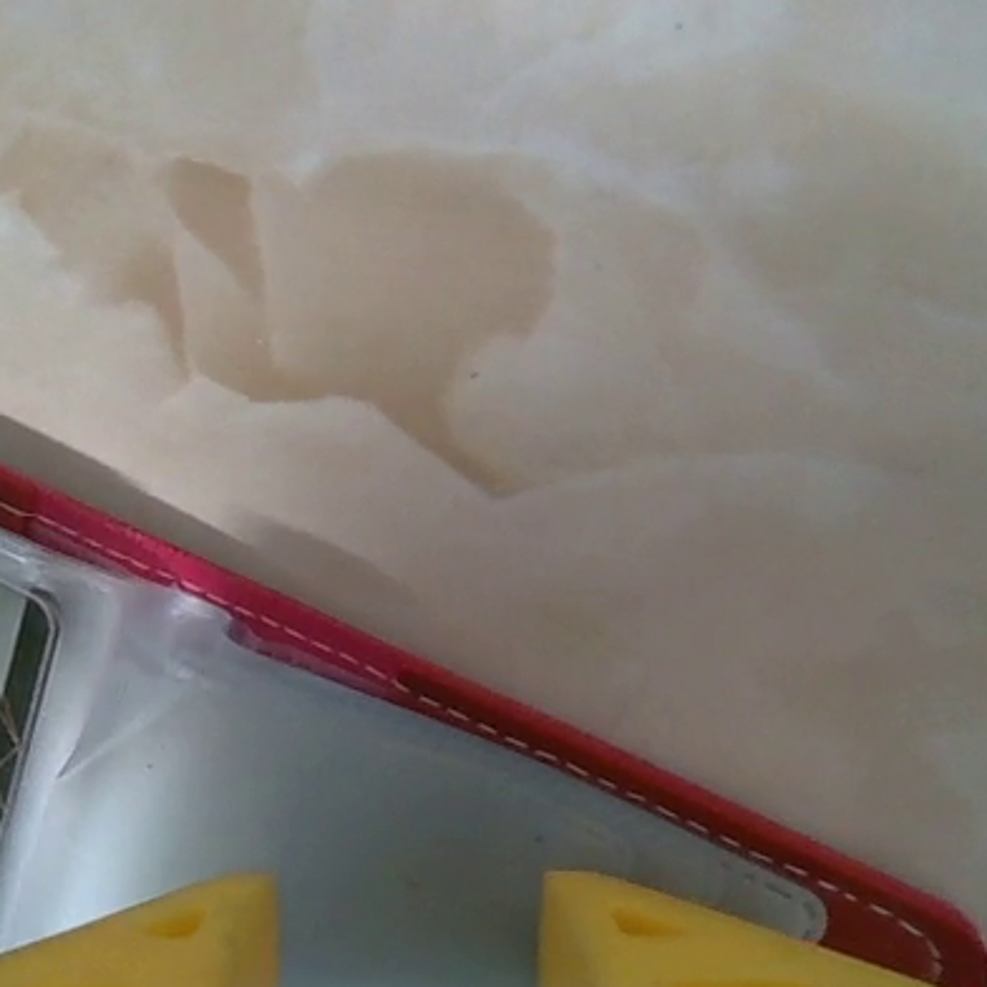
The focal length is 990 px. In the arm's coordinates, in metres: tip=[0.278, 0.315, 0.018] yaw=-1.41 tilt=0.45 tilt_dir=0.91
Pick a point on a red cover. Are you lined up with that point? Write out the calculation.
Red cover: at (887, 925)
Where the gripper would land: (432, 887)
Offset right in the picture ≈ 0.043 m
Offset up in the picture ≈ 0.002 m
Picture right, in the arm's axes = (cos(yaw), sin(yaw)) = (cos(-1.41), sin(-1.41)) = (0.160, -0.987)
Picture up, in the arm's axes = (-sin(yaw), cos(yaw)) = (0.987, 0.160)
Move = offset right × picture right + offset up × picture up = 0.043 × (0.160, -0.987) + 0.002 × (0.987, 0.160) = (0.009, -0.042) m
New position = tip + move = (0.278, 0.315) + (0.009, -0.042) = (0.287, 0.273) m
Length of the move = √(0.009² + (-0.042)²) = 0.043 m
Lined up (within 0.02 m)? 0.043 ≥ 0.02, so no
